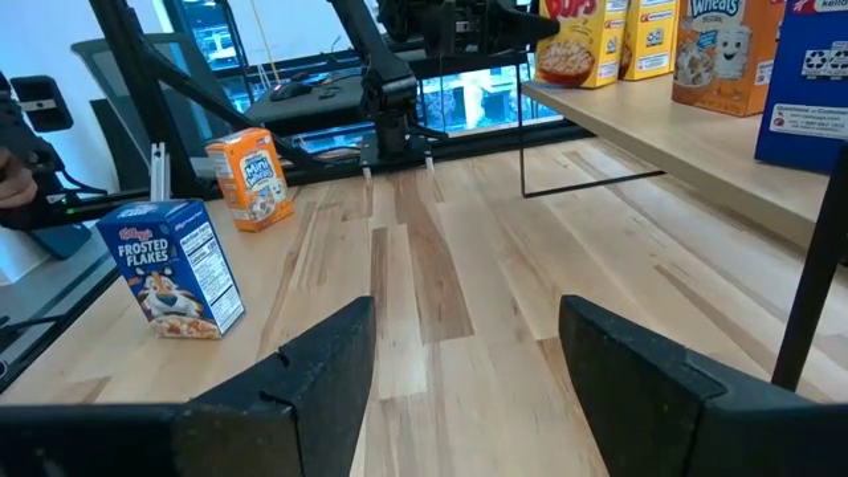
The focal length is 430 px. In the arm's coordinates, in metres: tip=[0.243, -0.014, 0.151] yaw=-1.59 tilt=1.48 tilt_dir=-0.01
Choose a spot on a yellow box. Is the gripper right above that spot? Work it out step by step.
Yellow box: pixel (578, 54)
Going straight down, the gripper lands: below the image
Offset right in the image ≈ 0.136 m
Offset up in the image ≈ 0.368 m
Image right, in the arm's axes = (cos(yaw), sin(yaw)) = (cos(-1.59), sin(-1.59)) = (-0.019, -1.000)
Image up, in the arm's axes = (-sin(yaw), cos(yaw)) = (1.000, -0.019)
Move = offset right × image right + offset up × image up = 0.136 × (-0.019, -1.000) + 0.368 × (1.000, -0.019) = (0.365, -0.143) m
Target = tip + move = (0.243, -0.014) + (0.365, -0.143) = (0.608, -0.157) m
Length of the move = √(0.365² + (-0.143)²) = 0.392 m
Lined up (within 0.02 m)? 0.392 ≥ 0.02, so no
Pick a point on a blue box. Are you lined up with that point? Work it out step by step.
Blue box: pixel (160, 239)
Going straight down, the gripper lands: below the image
Offset right in the image ≈ -0.239 m
Offset up in the image ≈ 0.218 m
Image right, in the arm's axes = (cos(yaw), sin(yaw)) = (cos(-1.59), sin(-1.59)) = (-0.019, -1.000)
Image up, in the arm's axes = (-sin(yaw), cos(yaw)) = (1.000, -0.019)
Move = offset right × image right + offset up × image up = -0.239 × (-0.019, -1.000) + 0.218 × (1.000, -0.019) = (0.223, 0.235) m
Target = tip + move = (0.243, -0.014) + (0.223, 0.235) = (0.466, 0.221) m
Length of the move = √(0.223² + 0.235²) = 0.324 m
Lined up (within 0.02 m)? 0.324 ≥ 0.02, so no
